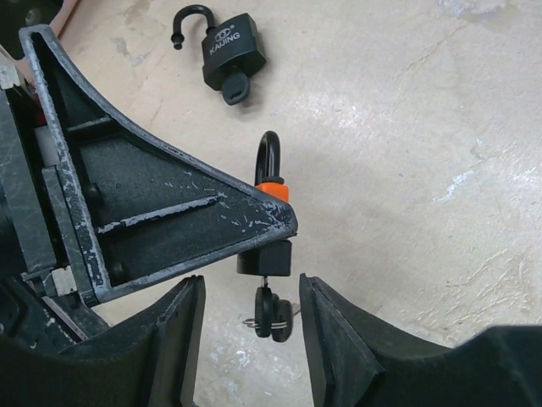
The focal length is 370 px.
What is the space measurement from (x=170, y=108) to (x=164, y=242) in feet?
0.840

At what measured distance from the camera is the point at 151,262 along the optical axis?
0.138 meters

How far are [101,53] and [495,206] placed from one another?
43.5 cm

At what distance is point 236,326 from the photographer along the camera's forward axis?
11.24 inches

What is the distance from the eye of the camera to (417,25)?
28.1cm

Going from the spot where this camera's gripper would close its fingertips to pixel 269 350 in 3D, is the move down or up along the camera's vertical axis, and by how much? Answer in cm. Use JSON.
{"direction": "down", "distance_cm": 8.1}

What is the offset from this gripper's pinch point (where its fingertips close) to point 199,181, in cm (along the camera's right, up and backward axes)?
(-2.2, 3.7, -0.1)

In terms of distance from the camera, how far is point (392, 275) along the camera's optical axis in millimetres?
249

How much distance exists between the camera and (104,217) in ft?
0.447

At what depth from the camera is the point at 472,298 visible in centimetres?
22.8

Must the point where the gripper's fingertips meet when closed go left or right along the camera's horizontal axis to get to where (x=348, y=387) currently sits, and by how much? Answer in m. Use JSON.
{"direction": "right", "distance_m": 0.024}

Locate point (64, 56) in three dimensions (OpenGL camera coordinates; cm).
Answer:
(-7.3, 5.2, -12.8)

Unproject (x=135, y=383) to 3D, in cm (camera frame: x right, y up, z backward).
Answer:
(-2.4, -3.2, -6.3)

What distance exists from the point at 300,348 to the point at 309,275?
5.3cm

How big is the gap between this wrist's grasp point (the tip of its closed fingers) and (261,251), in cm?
1.4

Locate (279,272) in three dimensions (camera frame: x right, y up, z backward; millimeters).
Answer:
(4, -30, -160)

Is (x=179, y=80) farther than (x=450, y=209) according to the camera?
Yes

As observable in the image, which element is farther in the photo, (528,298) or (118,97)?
(118,97)

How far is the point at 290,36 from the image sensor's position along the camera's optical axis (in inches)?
12.85

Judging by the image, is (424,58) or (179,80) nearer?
(424,58)

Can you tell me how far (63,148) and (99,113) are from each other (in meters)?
0.021

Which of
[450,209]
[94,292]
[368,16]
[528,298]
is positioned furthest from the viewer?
[368,16]

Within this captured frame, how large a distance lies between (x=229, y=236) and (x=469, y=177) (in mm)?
177

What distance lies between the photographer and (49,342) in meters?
0.358

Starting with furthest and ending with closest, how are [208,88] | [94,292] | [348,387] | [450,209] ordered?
1. [208,88]
2. [450,209]
3. [94,292]
4. [348,387]

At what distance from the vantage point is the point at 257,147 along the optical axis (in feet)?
1.030

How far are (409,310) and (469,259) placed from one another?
0.049 m
